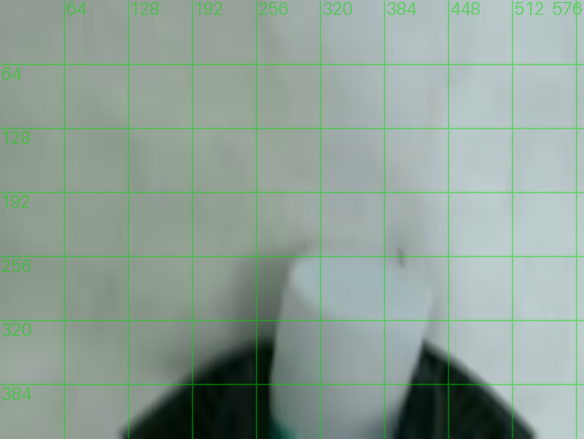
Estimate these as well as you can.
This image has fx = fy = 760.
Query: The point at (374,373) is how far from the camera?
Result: Approximately 11.5 cm
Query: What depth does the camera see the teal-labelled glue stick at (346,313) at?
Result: Approximately 11.3 cm
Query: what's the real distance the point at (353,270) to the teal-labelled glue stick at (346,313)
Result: Approximately 1.2 cm
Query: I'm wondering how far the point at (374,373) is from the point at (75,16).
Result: Approximately 7.1 cm
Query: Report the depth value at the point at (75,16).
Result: Approximately 12.1 cm
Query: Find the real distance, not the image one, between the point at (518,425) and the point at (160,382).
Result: Approximately 6.8 cm
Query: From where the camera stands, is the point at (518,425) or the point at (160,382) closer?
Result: The point at (518,425)
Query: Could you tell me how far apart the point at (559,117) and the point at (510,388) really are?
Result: Approximately 5.3 cm
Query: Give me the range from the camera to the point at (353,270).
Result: Approximately 12.4 cm
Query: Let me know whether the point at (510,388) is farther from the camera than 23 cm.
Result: Nope
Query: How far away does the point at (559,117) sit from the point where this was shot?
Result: Approximately 12.6 cm
